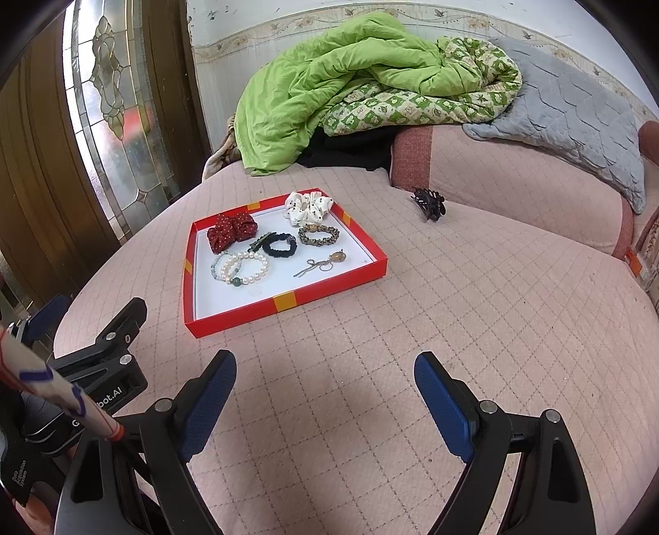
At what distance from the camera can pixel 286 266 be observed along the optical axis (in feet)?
1.174

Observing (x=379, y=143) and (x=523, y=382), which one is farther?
(x=379, y=143)

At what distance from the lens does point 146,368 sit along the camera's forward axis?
9.65 inches

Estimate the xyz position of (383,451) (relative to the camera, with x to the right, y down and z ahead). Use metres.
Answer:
(0.051, 0.148, 0.184)

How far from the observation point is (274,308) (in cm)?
29.7

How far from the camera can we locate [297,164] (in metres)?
0.644

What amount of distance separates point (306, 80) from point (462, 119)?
0.414 m

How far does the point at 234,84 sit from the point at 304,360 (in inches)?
46.06

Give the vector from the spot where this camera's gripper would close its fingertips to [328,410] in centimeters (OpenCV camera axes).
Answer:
(0.2, 8.3, 8.9)

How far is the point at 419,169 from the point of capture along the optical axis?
0.539 meters

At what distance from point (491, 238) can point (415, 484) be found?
432 millimetres

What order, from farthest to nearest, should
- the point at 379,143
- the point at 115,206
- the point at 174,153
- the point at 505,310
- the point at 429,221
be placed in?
the point at 174,153
the point at 115,206
the point at 379,143
the point at 429,221
the point at 505,310

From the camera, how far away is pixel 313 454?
7.28 inches

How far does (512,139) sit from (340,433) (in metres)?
0.681

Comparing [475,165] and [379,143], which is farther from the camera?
[379,143]

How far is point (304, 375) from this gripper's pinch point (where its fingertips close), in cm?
13.2

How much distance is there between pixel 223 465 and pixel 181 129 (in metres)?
1.172

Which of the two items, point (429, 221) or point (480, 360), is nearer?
point (480, 360)

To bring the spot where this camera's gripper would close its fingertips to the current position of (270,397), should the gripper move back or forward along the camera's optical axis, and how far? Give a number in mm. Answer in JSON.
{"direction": "forward", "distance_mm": 98}

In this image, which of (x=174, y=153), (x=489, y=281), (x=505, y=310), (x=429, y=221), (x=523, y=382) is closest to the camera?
(x=523, y=382)

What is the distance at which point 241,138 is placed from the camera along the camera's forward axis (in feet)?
2.063

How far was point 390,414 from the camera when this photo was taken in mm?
212

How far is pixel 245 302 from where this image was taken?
31.5 cm

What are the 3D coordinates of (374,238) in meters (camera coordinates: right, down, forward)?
(0.082, -0.077, 0.414)

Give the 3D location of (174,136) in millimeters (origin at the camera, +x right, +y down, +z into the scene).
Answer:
(-639, -625, 794)

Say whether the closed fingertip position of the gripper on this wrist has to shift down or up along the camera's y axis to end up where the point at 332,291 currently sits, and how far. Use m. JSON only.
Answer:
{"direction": "up", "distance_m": 0.028}

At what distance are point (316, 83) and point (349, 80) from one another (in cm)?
9.4
